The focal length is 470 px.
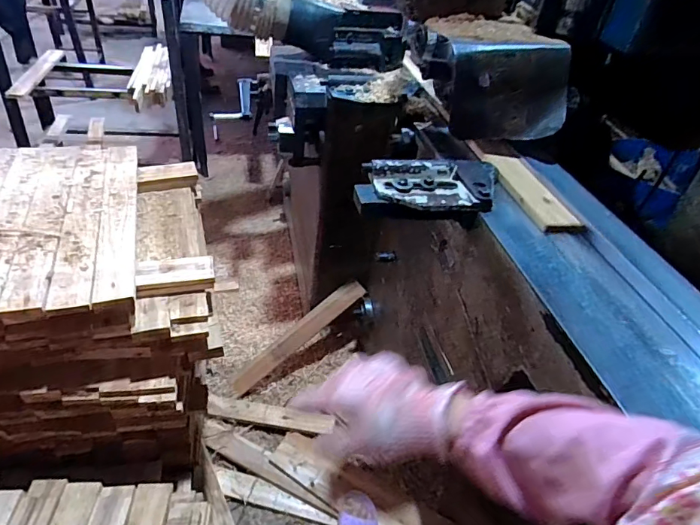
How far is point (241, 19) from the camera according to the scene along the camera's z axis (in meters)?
1.110

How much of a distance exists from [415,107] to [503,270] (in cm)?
50.8

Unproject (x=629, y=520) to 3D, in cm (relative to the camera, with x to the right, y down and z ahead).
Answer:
(20.3, 18.8, 35.1)

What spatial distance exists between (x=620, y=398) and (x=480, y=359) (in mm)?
266

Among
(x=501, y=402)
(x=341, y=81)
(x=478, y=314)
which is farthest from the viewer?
(x=341, y=81)

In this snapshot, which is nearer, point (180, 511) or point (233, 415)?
point (180, 511)

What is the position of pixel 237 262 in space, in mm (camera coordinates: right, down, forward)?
(-429, -1, 1756)

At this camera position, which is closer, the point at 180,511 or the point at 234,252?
the point at 180,511

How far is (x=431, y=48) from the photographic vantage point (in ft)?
3.819

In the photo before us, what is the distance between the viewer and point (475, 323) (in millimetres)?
765

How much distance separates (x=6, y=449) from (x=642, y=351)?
3.403ft

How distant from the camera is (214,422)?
1.233 metres

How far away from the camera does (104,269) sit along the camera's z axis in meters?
0.755

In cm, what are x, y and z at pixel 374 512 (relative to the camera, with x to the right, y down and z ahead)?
(5.5, 57.5, 108.1)

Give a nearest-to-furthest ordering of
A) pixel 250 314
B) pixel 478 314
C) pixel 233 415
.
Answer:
pixel 478 314
pixel 233 415
pixel 250 314

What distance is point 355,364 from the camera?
52.8cm

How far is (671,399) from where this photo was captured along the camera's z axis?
0.498m

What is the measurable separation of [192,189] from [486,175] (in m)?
0.664

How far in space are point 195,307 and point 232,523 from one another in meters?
0.580

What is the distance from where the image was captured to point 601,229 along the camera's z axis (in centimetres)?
71.7

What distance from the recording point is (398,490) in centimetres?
113.9

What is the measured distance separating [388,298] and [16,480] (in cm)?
86.8

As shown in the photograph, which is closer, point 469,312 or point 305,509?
point 469,312
